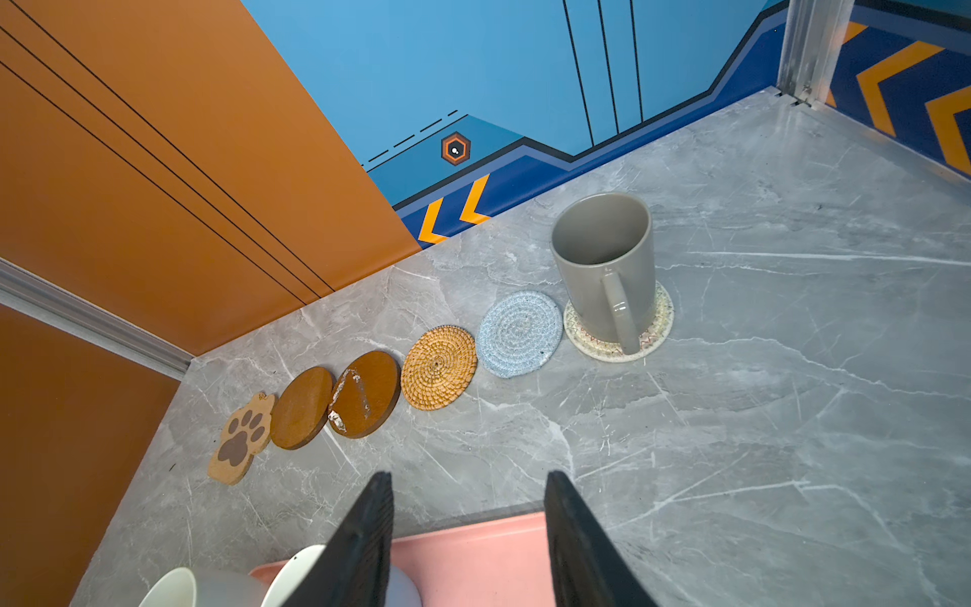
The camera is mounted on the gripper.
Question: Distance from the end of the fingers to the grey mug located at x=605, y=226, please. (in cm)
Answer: 27.0 cm

